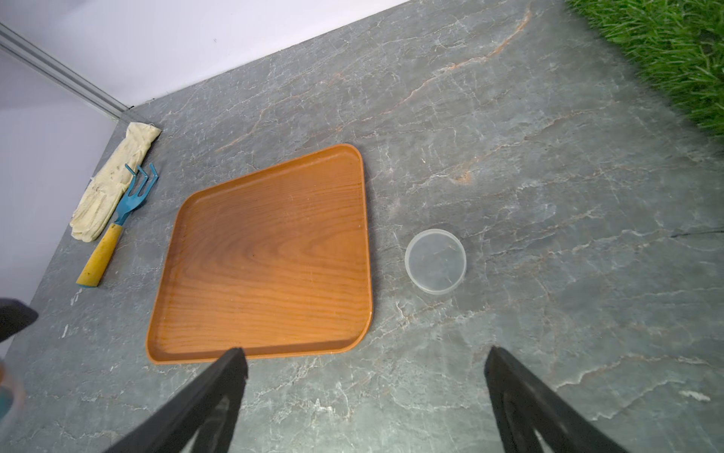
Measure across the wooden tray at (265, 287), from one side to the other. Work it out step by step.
Real span ≈ 22.8 cm
Edge pixels: (249, 174), (261, 356)
Span in the image = √((261 - 249)² + (356 - 174)²) = 182 px
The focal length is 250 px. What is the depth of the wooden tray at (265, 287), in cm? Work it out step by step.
Depth = focal length × real span / span in the image = 250 × 22.8 / 182 = 31.3 cm
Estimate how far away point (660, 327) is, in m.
0.17
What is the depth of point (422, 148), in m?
0.29
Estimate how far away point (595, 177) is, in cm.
22.0
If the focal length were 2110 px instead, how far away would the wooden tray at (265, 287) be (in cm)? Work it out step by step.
Depth = focal length × real span / span in the image = 2110 × 22.8 / 182 = 264.3 cm
